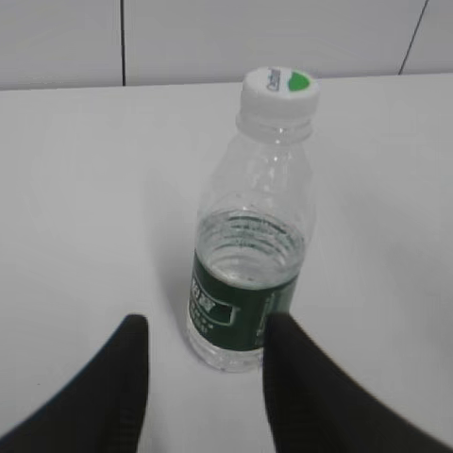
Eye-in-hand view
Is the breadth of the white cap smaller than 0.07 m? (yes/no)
Yes
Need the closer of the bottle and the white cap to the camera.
The white cap
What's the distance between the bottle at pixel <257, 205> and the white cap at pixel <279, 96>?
0.053 m
